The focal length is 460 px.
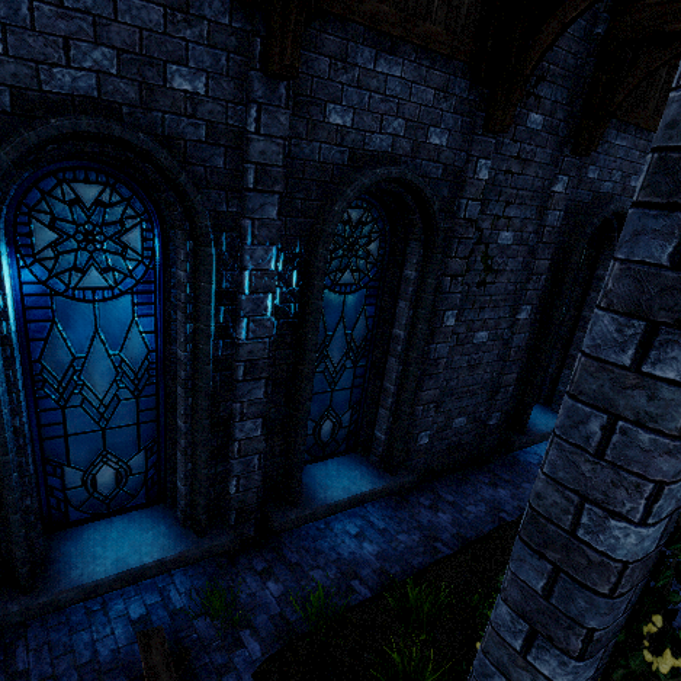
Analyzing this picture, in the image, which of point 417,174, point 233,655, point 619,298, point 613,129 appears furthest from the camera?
point 613,129

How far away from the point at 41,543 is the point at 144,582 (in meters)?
1.37

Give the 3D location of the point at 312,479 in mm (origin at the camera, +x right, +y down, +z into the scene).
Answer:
(-406, 1977, 6373)

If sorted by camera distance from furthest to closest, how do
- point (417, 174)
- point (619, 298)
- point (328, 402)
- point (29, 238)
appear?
1. point (328, 402)
2. point (417, 174)
3. point (29, 238)
4. point (619, 298)

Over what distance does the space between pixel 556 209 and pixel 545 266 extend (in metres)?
0.86

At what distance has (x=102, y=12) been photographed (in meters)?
3.43

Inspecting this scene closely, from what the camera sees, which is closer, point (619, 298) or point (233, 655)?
point (619, 298)

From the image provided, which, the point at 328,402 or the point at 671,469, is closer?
the point at 671,469

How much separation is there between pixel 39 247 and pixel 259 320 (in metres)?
2.08

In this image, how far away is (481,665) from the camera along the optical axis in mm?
2563

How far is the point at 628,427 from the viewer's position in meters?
1.94

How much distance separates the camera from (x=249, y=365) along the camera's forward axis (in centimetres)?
498

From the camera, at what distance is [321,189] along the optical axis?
497cm

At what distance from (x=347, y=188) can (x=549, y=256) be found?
14.2 ft

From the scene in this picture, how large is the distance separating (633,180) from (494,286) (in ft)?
11.9

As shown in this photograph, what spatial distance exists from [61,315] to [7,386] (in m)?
0.82

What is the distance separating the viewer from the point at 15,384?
3.65 m

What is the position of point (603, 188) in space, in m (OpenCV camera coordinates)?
(4.26, -2.45, 8.22)

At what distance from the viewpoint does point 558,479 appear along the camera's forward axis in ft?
7.11

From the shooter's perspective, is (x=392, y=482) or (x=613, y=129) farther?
(x=613, y=129)

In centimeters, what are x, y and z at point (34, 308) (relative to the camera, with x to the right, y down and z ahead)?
(-275, -28, 398)

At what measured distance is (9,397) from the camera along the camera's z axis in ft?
12.0

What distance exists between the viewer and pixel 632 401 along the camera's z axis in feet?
6.31
